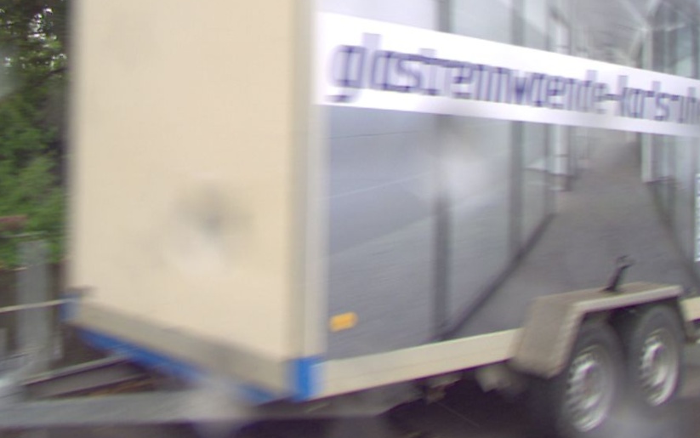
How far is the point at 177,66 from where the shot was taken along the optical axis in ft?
12.8

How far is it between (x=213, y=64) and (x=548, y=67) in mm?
1760

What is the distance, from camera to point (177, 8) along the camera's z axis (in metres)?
3.91

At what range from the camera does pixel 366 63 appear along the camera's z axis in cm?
349

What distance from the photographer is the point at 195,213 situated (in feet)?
12.6

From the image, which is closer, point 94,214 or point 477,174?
point 477,174

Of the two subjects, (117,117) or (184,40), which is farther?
(117,117)

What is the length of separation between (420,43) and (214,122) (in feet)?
3.14

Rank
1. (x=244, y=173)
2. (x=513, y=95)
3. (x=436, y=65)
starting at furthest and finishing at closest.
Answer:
1. (x=513, y=95)
2. (x=436, y=65)
3. (x=244, y=173)

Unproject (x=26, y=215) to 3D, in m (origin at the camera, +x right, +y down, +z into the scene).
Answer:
(-1.31, 0.00, 3.31)

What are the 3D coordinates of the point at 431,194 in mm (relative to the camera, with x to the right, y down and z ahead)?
(342, -106, 3804)

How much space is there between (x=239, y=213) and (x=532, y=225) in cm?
155

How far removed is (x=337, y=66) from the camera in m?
3.40

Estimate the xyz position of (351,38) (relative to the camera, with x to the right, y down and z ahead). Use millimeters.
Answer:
(6, -706, 3447)

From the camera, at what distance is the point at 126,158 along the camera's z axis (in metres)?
4.23

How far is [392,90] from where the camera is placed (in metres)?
3.62

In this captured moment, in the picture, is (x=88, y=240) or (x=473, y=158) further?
(x=88, y=240)

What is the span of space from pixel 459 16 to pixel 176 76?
52.4 inches

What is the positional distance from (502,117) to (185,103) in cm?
150

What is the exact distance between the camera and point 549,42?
14.6 ft

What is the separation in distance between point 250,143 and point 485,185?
1163 mm

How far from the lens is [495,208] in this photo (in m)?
4.17

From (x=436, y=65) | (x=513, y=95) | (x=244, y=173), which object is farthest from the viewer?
(x=513, y=95)
